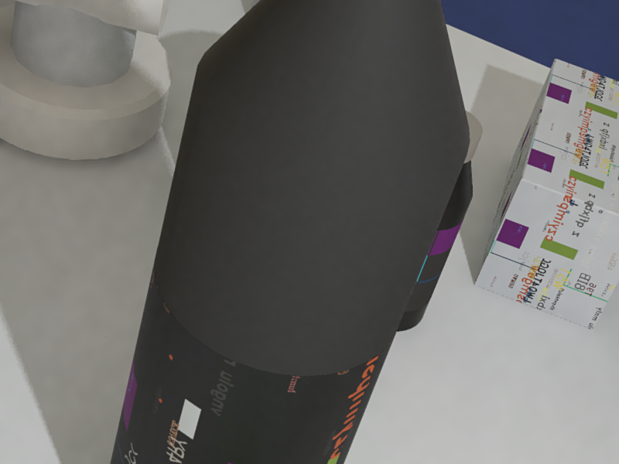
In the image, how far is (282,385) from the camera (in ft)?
1.410

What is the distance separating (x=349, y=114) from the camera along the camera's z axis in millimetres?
372

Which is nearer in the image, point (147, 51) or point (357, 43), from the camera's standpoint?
point (357, 43)

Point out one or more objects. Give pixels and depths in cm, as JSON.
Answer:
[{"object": "box", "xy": [561, 202], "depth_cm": 67.7}]

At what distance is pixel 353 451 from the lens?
616mm

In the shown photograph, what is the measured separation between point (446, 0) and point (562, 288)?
1989 mm

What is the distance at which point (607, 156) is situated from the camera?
0.709m

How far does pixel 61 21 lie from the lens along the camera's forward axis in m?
0.688

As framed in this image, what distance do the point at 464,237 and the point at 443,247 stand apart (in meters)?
0.107

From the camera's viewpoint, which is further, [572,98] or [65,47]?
[572,98]

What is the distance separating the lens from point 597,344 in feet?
2.338

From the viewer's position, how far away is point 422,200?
1.284ft

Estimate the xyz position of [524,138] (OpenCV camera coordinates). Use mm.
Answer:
(126, -54, 770)

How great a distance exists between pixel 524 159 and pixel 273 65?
1.165 ft

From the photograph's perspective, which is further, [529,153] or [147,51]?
[147,51]

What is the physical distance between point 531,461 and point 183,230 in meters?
0.288

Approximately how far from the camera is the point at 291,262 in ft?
1.296

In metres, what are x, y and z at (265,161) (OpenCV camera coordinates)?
(-0.013, -0.020, 0.377)
